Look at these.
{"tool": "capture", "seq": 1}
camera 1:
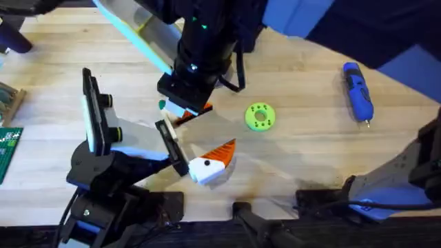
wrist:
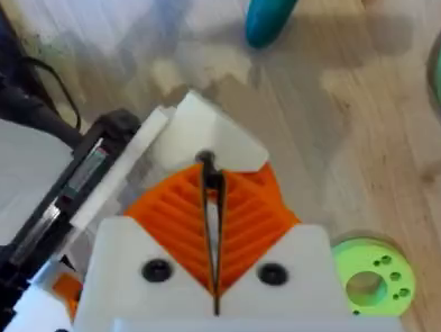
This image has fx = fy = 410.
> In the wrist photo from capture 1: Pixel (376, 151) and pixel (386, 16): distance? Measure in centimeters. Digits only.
11.4
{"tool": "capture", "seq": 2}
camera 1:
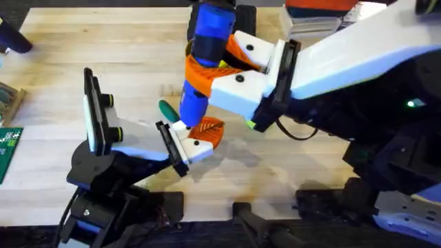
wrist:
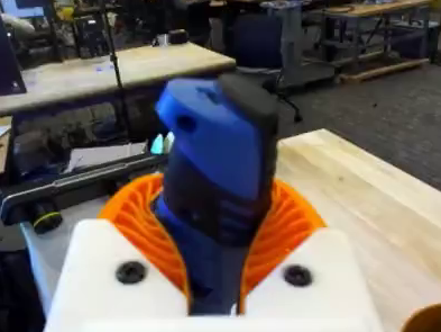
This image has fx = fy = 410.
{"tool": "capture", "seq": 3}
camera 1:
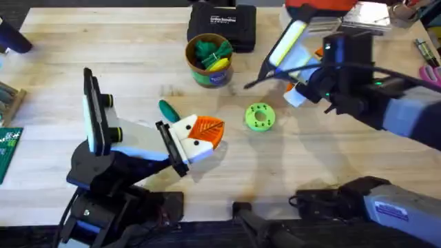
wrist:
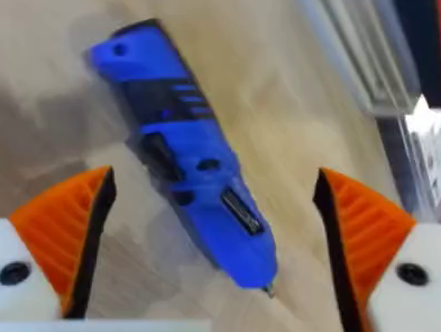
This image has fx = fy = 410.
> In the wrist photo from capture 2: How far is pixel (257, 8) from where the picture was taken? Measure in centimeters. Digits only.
443.6
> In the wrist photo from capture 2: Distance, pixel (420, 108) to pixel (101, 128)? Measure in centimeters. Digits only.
266.2
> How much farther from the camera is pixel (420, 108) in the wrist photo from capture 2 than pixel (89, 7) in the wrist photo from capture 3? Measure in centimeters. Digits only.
333.3
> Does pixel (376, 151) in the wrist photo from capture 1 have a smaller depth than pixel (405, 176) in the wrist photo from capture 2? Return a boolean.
True
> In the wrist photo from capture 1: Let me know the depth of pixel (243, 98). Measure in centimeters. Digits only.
36.8
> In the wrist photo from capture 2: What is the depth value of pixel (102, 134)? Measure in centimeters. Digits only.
303.0
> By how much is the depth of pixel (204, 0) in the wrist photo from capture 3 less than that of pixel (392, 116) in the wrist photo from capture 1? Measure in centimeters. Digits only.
9.0
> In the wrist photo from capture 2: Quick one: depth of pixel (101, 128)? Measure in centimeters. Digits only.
313.2
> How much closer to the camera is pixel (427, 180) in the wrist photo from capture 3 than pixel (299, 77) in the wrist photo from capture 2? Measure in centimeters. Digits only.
374.4
